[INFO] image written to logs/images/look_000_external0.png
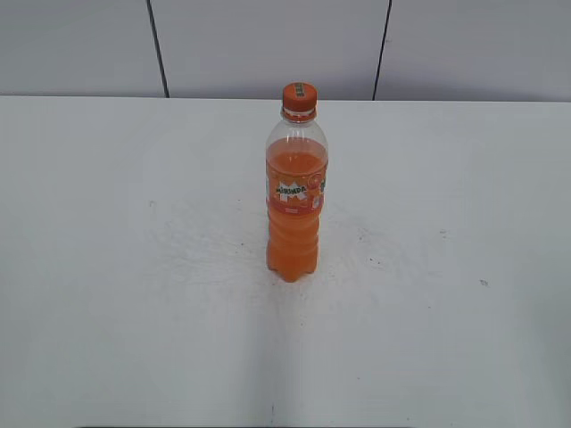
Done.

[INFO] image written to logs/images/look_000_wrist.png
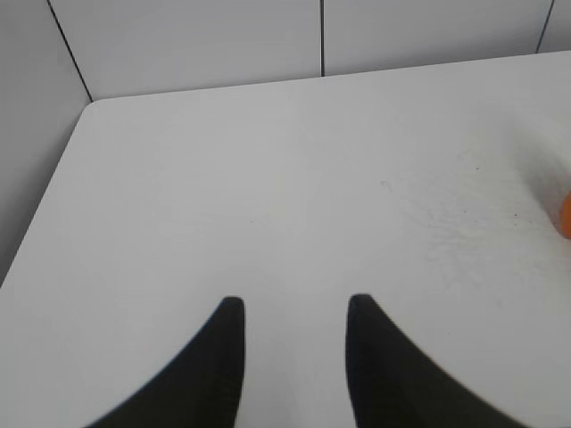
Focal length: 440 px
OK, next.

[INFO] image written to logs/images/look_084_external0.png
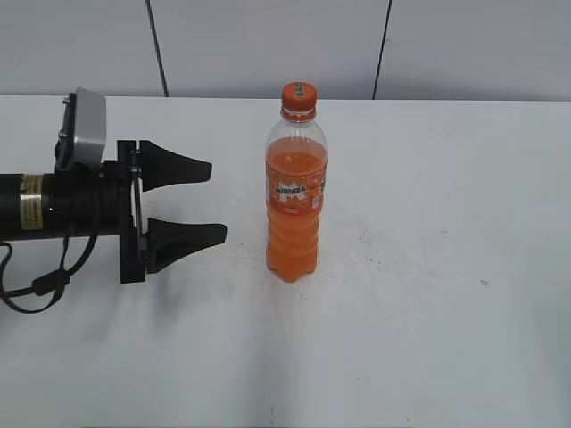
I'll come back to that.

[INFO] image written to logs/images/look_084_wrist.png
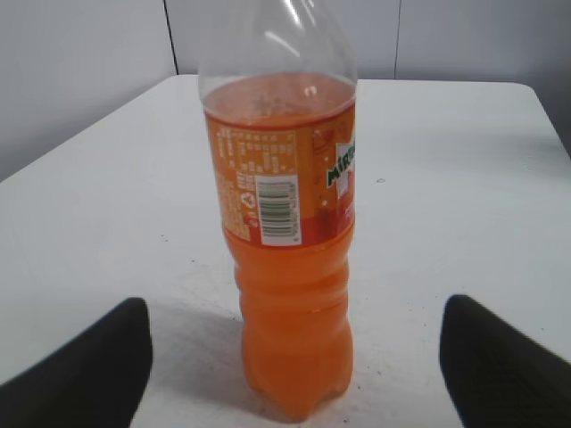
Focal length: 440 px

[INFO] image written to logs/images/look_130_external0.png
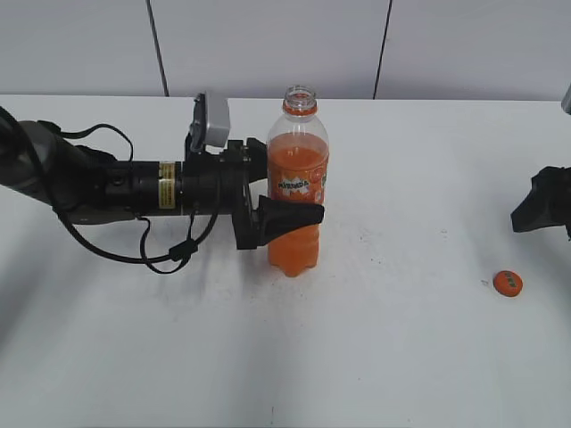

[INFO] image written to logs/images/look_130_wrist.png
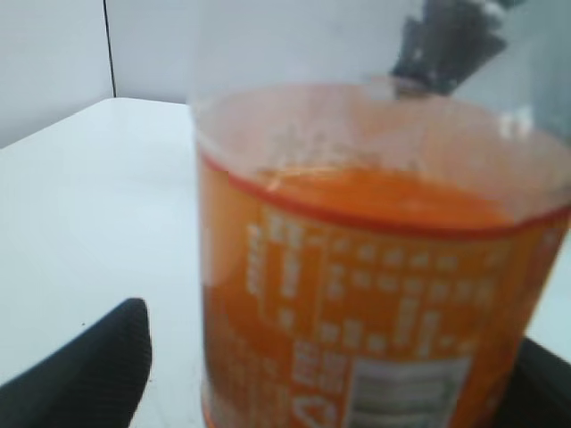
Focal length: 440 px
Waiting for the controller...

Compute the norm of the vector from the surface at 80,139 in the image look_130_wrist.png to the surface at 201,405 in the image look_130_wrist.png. The distance of the surface at 80,139 in the image look_130_wrist.png from the surface at 201,405 in the image look_130_wrist.png is about 15.5 inches.
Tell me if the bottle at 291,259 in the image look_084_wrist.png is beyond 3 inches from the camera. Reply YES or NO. YES
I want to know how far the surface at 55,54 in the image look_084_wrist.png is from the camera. The z-distance from the camera to the surface at 55,54 in the image look_084_wrist.png is 22.3 inches.
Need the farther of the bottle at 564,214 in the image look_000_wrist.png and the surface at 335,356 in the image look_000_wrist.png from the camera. Of the bottle at 564,214 in the image look_000_wrist.png and the surface at 335,356 in the image look_000_wrist.png, the one farther from the camera is the bottle at 564,214 in the image look_000_wrist.png.
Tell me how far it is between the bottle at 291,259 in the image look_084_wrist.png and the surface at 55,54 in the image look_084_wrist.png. The direct distance between the bottle at 291,259 in the image look_084_wrist.png and the surface at 55,54 in the image look_084_wrist.png works out to 21.1 inches.
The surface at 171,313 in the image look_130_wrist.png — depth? The surface at 171,313 in the image look_130_wrist.png is at a depth of 10.1 inches.
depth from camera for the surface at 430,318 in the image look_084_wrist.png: The surface at 430,318 in the image look_084_wrist.png sits 10.9 inches from the camera.
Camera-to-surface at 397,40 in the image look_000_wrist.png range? The depth of the surface at 397,40 in the image look_000_wrist.png is 28.5 inches.
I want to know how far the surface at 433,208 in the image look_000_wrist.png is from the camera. The estimated depth of the surface at 433,208 in the image look_000_wrist.png from the camera is 19.7 inches.
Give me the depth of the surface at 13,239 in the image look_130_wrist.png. Measured from the camera, the surface at 13,239 in the image look_130_wrist.png is 12.4 inches away.
